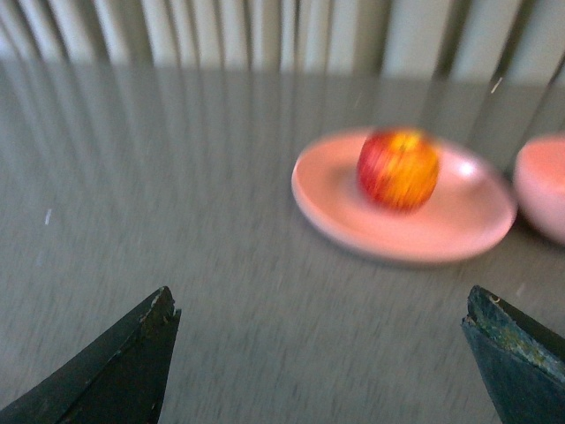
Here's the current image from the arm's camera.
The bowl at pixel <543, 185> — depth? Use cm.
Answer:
27 cm.
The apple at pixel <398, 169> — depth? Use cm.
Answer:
29 cm.
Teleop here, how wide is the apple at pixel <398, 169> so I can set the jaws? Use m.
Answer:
0.07 m.
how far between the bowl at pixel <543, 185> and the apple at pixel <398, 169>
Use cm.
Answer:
11 cm.
